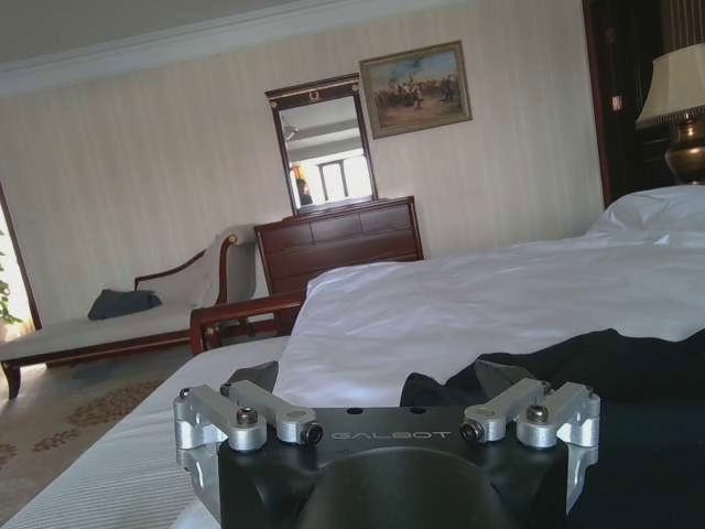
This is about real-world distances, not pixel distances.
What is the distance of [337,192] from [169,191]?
1.38 metres

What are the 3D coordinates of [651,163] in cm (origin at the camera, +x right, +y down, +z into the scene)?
(221.3, -79.9, 322.7)

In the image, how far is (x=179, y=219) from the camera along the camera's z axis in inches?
140.43

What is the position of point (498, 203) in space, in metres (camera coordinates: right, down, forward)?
(1.158, -0.543, 3.515)

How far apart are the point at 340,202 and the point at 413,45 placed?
1.34 meters

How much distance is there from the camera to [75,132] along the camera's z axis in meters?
3.48

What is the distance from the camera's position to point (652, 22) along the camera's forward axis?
3041mm

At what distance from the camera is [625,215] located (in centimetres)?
151.9

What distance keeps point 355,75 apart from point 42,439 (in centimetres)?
308.7

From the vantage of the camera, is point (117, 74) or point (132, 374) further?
point (117, 74)

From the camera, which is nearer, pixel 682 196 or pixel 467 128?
pixel 682 196

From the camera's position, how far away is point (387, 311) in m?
0.91

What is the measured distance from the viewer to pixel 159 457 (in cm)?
83.4

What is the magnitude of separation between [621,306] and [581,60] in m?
3.45

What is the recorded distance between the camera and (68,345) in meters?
2.96

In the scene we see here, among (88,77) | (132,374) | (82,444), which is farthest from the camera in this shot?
(88,77)

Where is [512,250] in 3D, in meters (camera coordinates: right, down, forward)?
(0.538, -0.068, 1.484)

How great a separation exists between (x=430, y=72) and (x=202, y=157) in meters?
1.93

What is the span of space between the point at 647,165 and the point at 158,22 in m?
3.79

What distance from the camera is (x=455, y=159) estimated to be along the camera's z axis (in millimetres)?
3478

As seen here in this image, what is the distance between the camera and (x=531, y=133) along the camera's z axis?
3.44 metres

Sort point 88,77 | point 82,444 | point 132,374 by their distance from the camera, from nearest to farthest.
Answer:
point 82,444 < point 132,374 < point 88,77
